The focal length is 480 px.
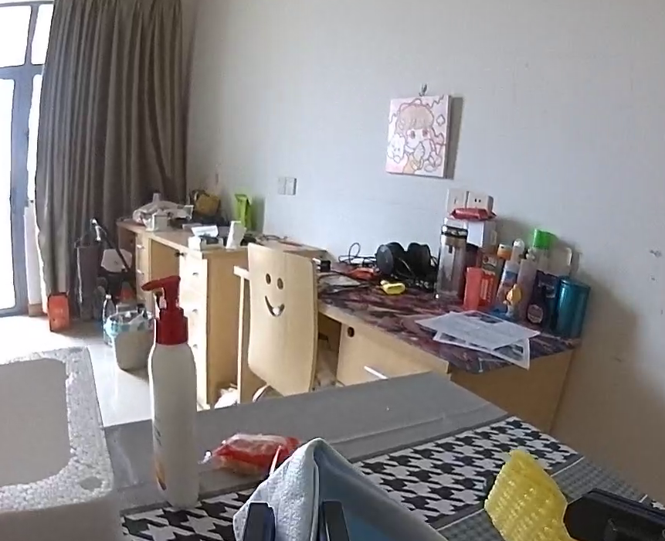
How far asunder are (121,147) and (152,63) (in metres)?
0.737

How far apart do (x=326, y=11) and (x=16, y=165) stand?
8.383 ft

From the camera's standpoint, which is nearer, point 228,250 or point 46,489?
point 46,489

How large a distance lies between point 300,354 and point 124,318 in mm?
1601

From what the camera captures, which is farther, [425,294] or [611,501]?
[425,294]

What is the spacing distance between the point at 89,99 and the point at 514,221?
317.9 cm

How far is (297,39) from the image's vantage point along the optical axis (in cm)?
228.2

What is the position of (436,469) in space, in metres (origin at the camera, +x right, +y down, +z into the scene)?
(0.116, 0.208, 0.470)

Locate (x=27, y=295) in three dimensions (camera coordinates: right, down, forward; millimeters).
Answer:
(-2381, 68, 3213)

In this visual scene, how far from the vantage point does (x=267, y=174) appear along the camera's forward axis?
258.1 cm

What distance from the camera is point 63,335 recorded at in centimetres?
280.8

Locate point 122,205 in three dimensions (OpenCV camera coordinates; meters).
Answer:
(-1.599, -0.571, 3.454)

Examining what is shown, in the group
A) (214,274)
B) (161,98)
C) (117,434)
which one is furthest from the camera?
(161,98)

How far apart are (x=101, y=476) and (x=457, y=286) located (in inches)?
50.24

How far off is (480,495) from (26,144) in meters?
3.827

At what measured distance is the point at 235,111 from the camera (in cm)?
290.0

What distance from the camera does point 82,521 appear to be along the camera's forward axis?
14.4 centimetres

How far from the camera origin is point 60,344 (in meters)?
2.647

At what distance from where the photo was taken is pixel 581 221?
46.54 inches

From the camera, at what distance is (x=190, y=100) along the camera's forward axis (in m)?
3.561

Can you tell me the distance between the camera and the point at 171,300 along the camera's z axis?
14.00 inches

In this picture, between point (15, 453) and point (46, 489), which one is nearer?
point (46, 489)

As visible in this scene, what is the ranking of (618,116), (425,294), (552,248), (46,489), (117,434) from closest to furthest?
(46,489) → (117,434) → (618,116) → (552,248) → (425,294)
